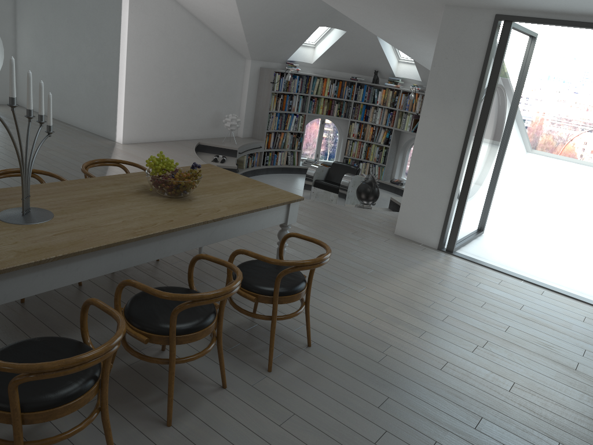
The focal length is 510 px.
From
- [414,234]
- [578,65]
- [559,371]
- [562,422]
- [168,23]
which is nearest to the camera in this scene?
[562,422]

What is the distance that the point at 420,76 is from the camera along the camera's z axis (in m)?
9.83

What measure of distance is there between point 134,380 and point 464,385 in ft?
6.51

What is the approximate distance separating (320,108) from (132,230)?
8.23 metres

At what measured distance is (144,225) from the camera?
9.22 ft

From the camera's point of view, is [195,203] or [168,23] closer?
[195,203]

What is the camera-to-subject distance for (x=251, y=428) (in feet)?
8.47

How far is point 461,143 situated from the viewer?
521cm

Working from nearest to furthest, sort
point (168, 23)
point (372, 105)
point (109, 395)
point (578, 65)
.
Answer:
point (109, 395) < point (168, 23) < point (372, 105) < point (578, 65)

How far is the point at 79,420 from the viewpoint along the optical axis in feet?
8.08

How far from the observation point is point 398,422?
2788mm

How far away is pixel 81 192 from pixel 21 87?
7809 mm

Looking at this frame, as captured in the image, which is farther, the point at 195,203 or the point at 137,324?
the point at 195,203

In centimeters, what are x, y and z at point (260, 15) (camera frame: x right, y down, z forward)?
(-55, -291, 781)

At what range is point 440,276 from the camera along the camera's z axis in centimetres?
484

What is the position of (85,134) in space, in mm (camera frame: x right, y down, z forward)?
(-3400, -1165, 8269)

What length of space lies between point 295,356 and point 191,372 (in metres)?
0.67

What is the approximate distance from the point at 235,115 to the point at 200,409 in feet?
23.2

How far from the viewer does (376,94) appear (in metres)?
10.3

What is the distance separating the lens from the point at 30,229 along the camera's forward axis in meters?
2.54

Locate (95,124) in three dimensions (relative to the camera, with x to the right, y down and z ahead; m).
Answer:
(-3.29, -1.35, 8.39)

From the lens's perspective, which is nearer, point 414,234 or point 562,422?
point 562,422

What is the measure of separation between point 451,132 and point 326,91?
550 centimetres
